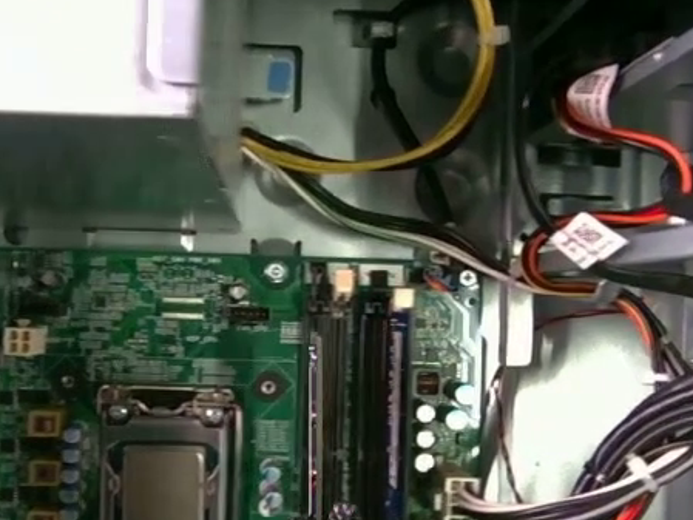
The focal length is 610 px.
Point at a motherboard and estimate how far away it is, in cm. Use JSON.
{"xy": [90, 429], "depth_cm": 22.7}
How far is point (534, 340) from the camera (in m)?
0.248
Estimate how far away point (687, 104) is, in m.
0.183
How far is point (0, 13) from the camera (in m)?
0.088
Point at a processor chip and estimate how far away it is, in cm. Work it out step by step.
Pixel: (162, 502)
Endpoints: (122, 490), (204, 490)
Span in the image = 204 - 122 = 82 px
Actual span: about 3.0 cm
Depth = focal length * actual span / span in the image = 610 * 3.0 / 82 = 22.3 cm
